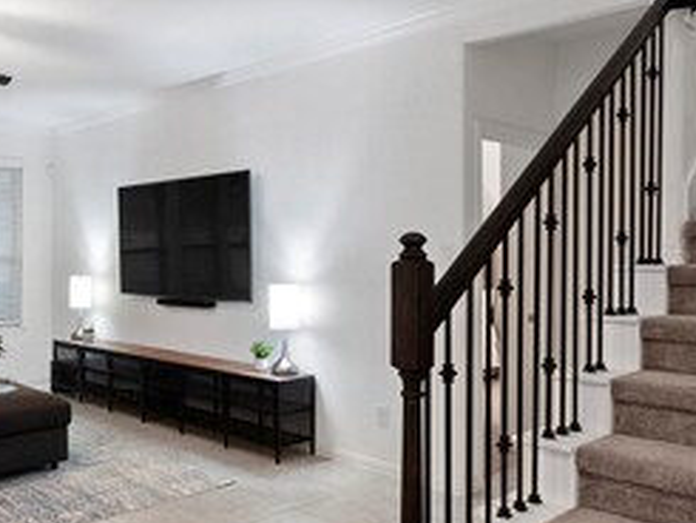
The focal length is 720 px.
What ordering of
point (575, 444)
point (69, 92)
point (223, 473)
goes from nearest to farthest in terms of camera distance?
point (575, 444) → point (223, 473) → point (69, 92)

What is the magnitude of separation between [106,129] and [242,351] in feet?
9.20

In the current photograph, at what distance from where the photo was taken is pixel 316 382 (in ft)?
16.2

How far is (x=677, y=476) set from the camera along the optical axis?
2147mm

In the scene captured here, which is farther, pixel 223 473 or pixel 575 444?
pixel 223 473

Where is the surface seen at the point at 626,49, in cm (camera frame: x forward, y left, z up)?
(299, -100, 80)

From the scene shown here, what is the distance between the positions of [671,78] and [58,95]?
470 centimetres

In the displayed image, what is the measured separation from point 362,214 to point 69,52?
91.8 inches

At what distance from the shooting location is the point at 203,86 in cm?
572

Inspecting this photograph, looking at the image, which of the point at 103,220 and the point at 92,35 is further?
the point at 103,220

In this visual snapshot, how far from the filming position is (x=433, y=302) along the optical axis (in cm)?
186

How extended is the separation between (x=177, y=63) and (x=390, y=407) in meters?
2.88

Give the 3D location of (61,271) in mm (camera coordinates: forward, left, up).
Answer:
(7290, 3146, -107)

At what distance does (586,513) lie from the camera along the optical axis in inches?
88.4

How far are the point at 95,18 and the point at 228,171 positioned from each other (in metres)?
1.71

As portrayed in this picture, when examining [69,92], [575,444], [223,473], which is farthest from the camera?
[69,92]

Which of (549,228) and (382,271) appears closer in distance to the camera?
(549,228)

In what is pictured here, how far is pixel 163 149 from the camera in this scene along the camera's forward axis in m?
6.12

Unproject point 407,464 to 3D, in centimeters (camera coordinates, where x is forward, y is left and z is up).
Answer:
(183, -12, -50)

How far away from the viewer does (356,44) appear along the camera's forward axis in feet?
15.6

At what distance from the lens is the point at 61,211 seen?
725 cm

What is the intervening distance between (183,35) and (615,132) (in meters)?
2.68

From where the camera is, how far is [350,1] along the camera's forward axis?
13.7 ft
